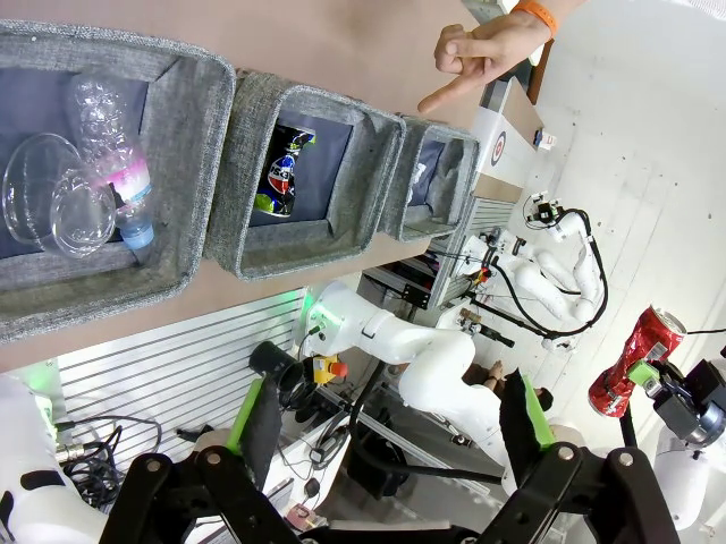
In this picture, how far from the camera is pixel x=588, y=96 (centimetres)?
293.0cm
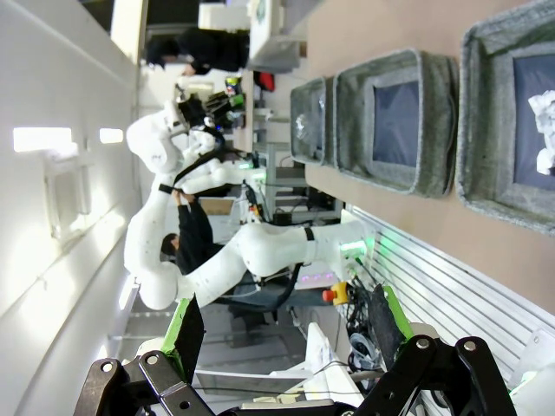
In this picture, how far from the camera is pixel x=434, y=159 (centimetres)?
41.2cm
